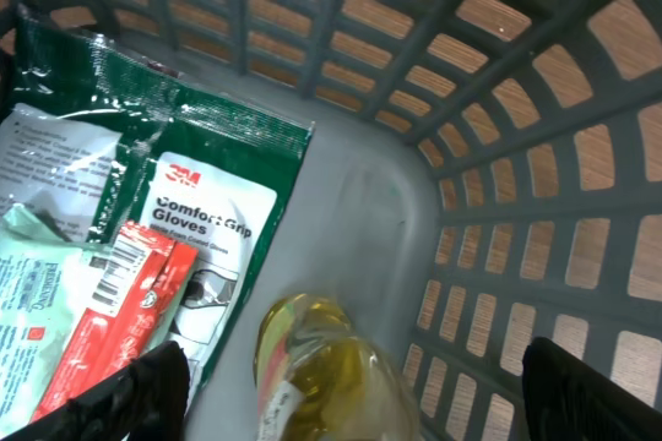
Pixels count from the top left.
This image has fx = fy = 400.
- Suppose a hand presses on the camera-view left side of the green packet near x=123, y=146 and shoves it sideways; will the green packet near x=123, y=146 go away from the gripper or toward the gripper?
- toward the gripper
- Hooking the green packet near x=123, y=146 and towing it leftward across the picture would take it which way, away from the centre or toward the centre?
- away from the centre
- Sorting detections by x ascending, would the grey plastic shopping basket near x=517, y=207 come after or before an object sitting exactly at the image centre?
- after
